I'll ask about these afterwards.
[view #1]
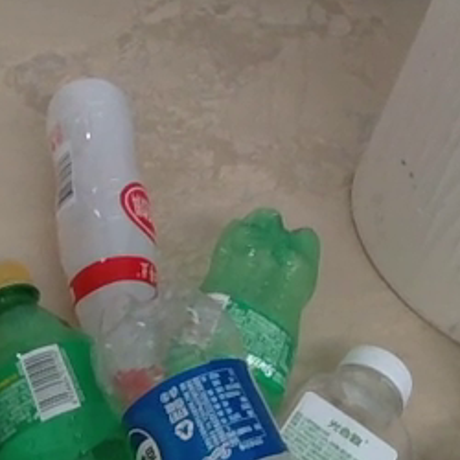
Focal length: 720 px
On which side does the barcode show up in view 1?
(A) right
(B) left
(B)

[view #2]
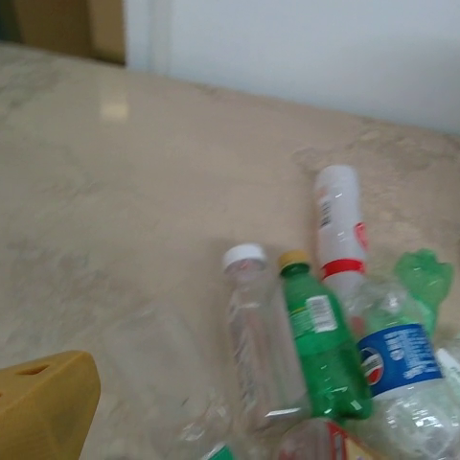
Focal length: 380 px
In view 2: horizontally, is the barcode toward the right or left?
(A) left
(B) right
(B)

